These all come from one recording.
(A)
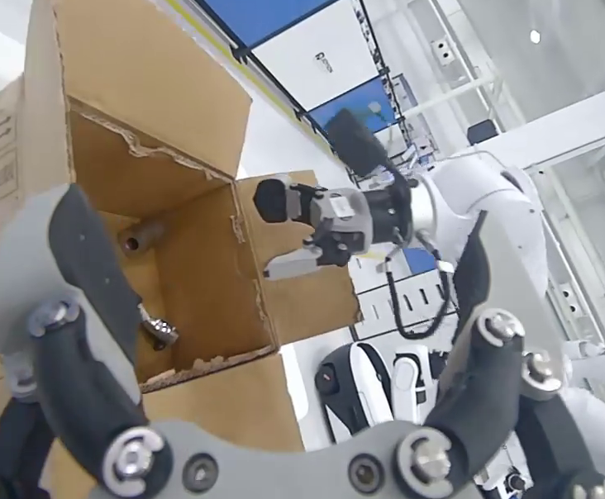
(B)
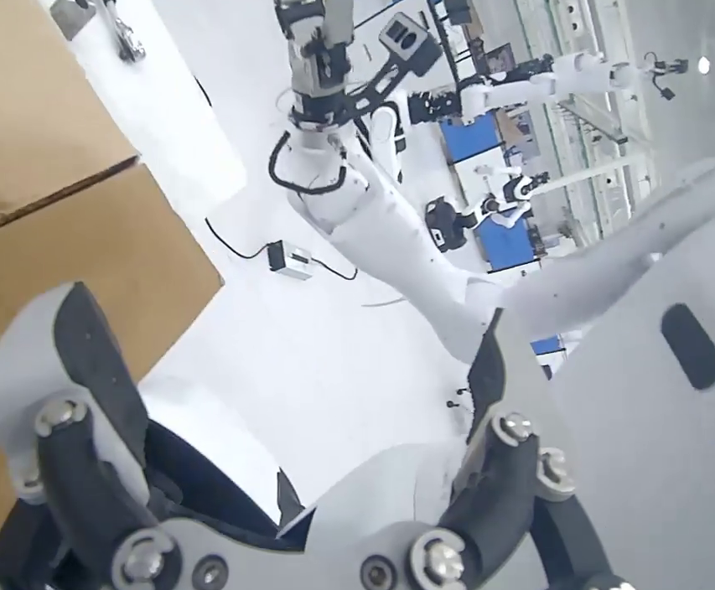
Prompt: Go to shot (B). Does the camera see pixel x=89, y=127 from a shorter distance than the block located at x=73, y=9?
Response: Yes

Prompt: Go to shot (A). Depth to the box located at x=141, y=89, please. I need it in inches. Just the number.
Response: 14.1

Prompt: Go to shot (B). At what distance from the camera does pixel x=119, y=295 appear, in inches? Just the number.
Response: 9.6

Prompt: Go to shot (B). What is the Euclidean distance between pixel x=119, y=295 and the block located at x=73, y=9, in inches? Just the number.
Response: 15.5

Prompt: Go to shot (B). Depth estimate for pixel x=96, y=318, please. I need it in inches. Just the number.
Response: 3.7

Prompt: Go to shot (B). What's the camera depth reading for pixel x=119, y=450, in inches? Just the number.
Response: 3.1

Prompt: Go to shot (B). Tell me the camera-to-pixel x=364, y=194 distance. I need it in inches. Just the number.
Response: 19.7

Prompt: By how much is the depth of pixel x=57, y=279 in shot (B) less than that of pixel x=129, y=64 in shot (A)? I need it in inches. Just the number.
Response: 5.0

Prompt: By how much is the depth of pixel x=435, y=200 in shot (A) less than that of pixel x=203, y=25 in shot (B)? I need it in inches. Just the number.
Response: 54.7

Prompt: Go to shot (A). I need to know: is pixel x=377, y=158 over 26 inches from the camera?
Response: No

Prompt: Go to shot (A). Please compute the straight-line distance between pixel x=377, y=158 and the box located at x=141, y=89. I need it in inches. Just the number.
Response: 9.2

